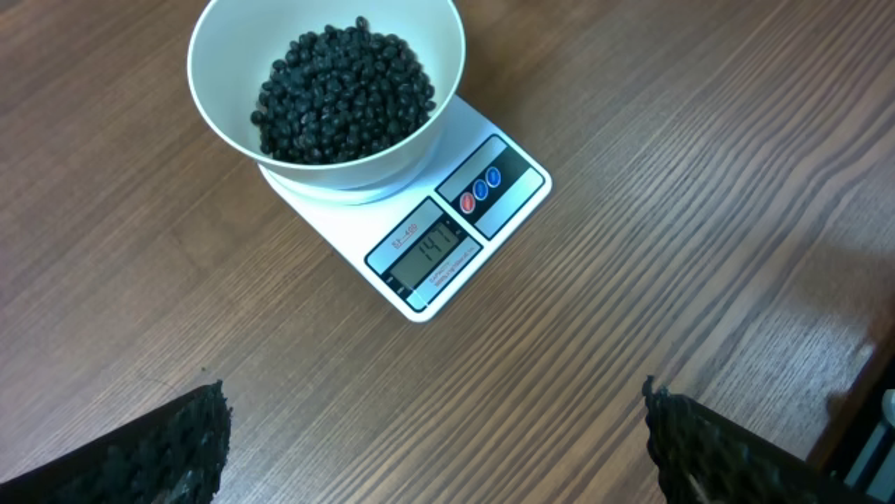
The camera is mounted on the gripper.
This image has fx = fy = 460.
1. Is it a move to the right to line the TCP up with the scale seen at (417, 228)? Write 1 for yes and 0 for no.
0
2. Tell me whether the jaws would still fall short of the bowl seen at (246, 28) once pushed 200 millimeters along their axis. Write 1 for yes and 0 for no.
1
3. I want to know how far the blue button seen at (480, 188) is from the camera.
roughly 337 millimeters
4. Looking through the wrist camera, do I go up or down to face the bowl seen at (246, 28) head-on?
up
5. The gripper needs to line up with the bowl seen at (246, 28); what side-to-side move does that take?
left: 137 millimeters
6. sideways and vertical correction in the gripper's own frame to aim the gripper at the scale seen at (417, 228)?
left: 22 millimeters, down: 55 millimeters
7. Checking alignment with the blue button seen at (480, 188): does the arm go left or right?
right
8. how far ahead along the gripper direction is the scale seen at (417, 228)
roughly 229 millimeters
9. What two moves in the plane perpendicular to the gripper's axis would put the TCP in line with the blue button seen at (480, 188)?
right: 23 millimeters, down: 33 millimeters
